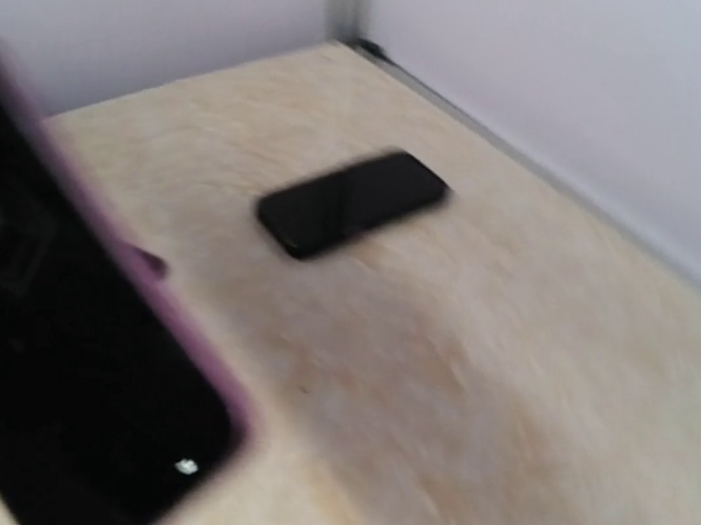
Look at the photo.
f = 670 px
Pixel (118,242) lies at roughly 0.156 metres from the camera.
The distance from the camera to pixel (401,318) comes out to 0.448 metres.
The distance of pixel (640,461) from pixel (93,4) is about 0.626 metres.
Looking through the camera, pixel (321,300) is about 0.457 metres away.
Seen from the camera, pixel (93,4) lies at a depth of 0.624 metres.
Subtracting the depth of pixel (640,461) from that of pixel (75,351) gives -0.213 metres.
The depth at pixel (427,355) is 0.425 metres.
